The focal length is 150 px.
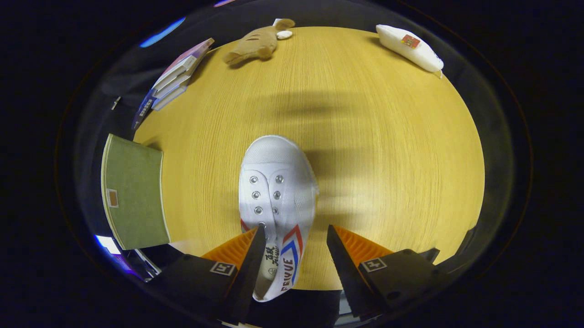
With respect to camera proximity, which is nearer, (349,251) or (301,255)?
(349,251)

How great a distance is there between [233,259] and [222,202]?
0.506 ft

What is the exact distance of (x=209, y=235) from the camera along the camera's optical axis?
214 millimetres

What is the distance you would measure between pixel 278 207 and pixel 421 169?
0.20m

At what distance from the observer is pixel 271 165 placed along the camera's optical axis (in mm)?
156

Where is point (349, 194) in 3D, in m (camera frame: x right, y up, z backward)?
(0.067, -0.035, -0.177)

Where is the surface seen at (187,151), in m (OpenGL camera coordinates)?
(-0.221, 0.044, -0.246)

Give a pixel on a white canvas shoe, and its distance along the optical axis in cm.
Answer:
(277, 192), 15.1 cm

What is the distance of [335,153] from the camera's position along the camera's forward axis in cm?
18.7

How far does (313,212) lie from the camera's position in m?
0.16

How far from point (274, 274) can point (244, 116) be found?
0.863 feet

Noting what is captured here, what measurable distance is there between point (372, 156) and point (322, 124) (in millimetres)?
84

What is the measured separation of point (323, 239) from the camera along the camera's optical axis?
0.580 ft

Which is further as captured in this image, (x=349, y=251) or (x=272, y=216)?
(x=272, y=216)

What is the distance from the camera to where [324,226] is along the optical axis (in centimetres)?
17.9

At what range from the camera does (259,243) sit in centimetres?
12.1

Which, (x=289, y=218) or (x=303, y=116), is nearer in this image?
(x=289, y=218)

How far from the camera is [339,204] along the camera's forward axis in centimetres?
17.8
